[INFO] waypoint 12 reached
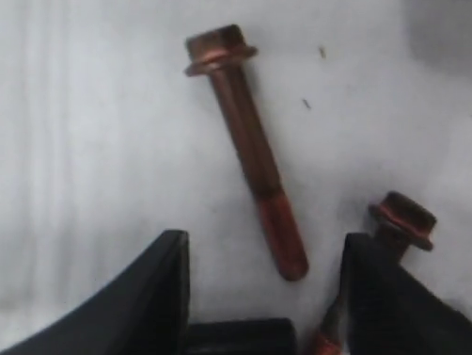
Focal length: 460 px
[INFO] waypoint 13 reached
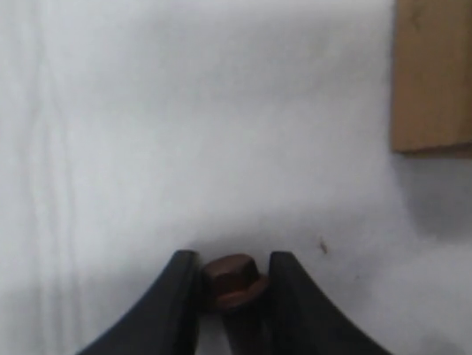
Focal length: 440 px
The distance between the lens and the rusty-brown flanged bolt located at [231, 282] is 10.9 centimetres.
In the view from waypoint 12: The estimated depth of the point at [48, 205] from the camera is 13.7 centimetres.
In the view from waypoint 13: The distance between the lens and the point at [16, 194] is 12.1 centimetres.
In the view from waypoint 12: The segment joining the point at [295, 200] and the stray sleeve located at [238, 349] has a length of 4.5 centimetres.
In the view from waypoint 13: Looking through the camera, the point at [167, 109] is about 12.2 centimetres away.
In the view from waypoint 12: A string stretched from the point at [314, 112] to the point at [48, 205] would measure 8.1 centimetres.
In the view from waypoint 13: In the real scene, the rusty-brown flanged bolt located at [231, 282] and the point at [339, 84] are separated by 6.2 centimetres, point to point.
